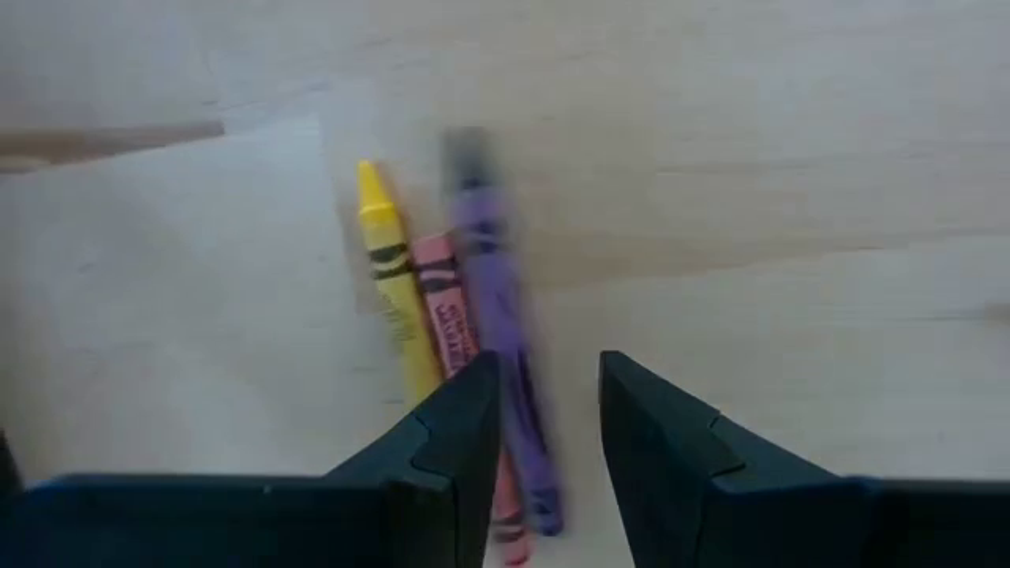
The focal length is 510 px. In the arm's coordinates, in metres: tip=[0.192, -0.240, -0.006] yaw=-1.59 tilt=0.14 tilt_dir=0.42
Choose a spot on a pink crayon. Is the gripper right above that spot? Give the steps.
Pink crayon: pixel (433, 246)
Spot straight below the gripper: (554, 362)
Gap right in the picture ~ -0.027 m
Gap up in the picture ~ 0.027 m
Picture right, in the arm's axes = (cos(yaw), sin(yaw)) = (cos(-1.59), sin(-1.59)) = (-0.019, -1.000)
Picture up, in the arm's axes = (-sin(yaw), cos(yaw)) = (1.000, -0.019)
Move = gap right * picture right + gap up * picture up = -0.027 * (-0.019, -1.000) + 0.027 * (1.000, -0.019) = (0.028, 0.026) m
New position = tip + move = (0.192, -0.240) + (0.028, 0.026) = (0.220, -0.214) m
Distance to move = sqrt(0.028**2 + 0.026**2) = 0.038 m
Lined up (within 0.02 m)? 0.038 >= 0.02, so no
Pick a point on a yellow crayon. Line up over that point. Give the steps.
Yellow crayon: pixel (376, 215)
Spot straight below the gripper: (554, 362)
Gap right in the picture ~ -0.040 m
Gap up in the picture ~ 0.034 m
Picture right, in the arm's axes = (cos(yaw), sin(yaw)) = (cos(-1.59), sin(-1.59)) = (-0.019, -1.000)
Picture up, in the arm's axes = (-sin(yaw), cos(yaw)) = (1.000, -0.019)
Move = gap right * picture right + gap up * picture up = -0.040 * (-0.019, -1.000) + 0.034 * (1.000, -0.019) = (0.035, 0.039) m
New position = tip + move = (0.192, -0.240) + (0.035, 0.039) = (0.227, -0.201) m
Distance to move = sqrt(0.035**2 + 0.039**2) = 0.052 m
Lined up already (within 0.02 m)? 0.052 >= 0.02, so no
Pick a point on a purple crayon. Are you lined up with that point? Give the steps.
Purple crayon: pixel (485, 261)
Spot straight below the gripper: (554, 362)
Gap right in the picture ~ -0.015 m
Gap up in the picture ~ 0.025 m
Picture right, in the arm's axes = (cos(yaw), sin(yaw)) = (cos(-1.59), sin(-1.59)) = (-0.019, -1.000)
Picture up, in the arm's axes = (-sin(yaw), cos(yaw)) = (1.000, -0.019)
Move = gap right * picture right + gap up * picture up = -0.015 * (-0.019, -1.000) + 0.025 * (1.000, -0.019) = (0.025, 0.015) m
New position = tip + move = (0.192, -0.240) + (0.025, 0.015) = (0.217, -0.225) m
Distance to move = sqrt(0.025**2 + 0.015**2) = 0.029 m
Lined up (within 0.02 m)? 0.029 >= 0.02, so no
